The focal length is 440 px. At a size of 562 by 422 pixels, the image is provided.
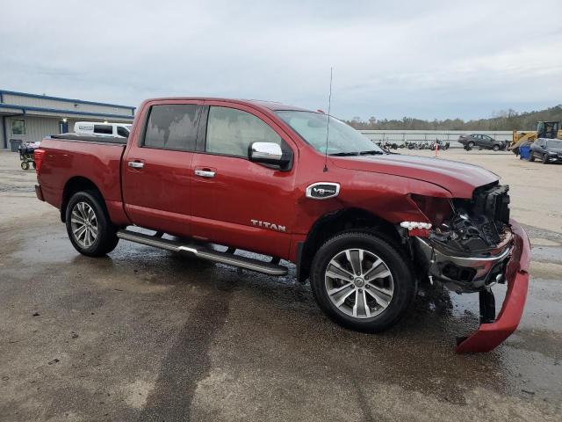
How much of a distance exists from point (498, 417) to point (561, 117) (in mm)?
81118

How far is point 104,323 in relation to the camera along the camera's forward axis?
3.79 m

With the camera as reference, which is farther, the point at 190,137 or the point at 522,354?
the point at 190,137

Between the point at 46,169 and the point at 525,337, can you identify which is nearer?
the point at 525,337

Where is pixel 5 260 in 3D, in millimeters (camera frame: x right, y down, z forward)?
(-3495, 630, 5578)

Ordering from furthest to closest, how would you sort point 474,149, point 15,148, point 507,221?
point 474,149, point 15,148, point 507,221

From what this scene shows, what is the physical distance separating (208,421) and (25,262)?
4101 mm

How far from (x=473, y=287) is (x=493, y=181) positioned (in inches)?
43.3

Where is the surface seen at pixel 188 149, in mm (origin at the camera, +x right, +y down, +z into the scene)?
(-969, -639, 4598)

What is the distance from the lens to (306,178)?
3.79 m

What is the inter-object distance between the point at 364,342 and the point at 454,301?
1552 millimetres

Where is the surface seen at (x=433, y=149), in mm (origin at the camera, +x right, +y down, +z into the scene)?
(18907, -7574, 54531)

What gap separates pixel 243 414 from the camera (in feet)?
8.59

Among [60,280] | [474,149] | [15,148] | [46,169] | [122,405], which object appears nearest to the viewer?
[122,405]

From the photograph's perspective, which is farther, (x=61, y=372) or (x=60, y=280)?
(x=60, y=280)

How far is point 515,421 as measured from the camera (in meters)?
2.60

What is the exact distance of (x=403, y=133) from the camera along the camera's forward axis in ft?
248

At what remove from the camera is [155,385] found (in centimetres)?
288

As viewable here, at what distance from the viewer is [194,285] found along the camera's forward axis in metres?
4.82

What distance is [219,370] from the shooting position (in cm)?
309

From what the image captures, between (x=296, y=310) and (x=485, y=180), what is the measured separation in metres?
2.04

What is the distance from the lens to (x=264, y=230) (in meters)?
4.06

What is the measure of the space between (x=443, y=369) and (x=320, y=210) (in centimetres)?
154
